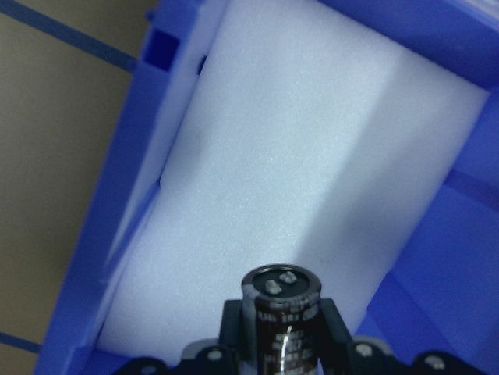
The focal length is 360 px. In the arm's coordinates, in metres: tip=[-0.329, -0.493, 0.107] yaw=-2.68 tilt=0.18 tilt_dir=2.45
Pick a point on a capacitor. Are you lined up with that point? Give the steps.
Capacitor: at (281, 293)
Spot straight below the gripper: (256, 228)
Offset right in the picture ≈ -0.003 m
Offset up in the picture ≈ 0.028 m, ignoring height (the point only appears below the landing spot because of the viewpoint)
Picture right, in the arm's axes = (cos(yaw), sin(yaw)) = (cos(-2.68), sin(-2.68)) = (-0.895, -0.445)
Picture up, in the arm's axes = (-sin(yaw), cos(yaw)) = (0.445, -0.895)
Move = offset right × picture right + offset up × picture up = -0.003 × (-0.895, -0.445) + 0.028 × (0.445, -0.895) = (0.015, -0.024) m
Goal = tip + move = (-0.329, -0.493) + (0.015, -0.024) = (-0.314, -0.517) m
Length of the move = √(0.015² + (-0.024)²) = 0.028 m
Lined up (within 0.02 m)? 0.028 ≥ 0.02, so no
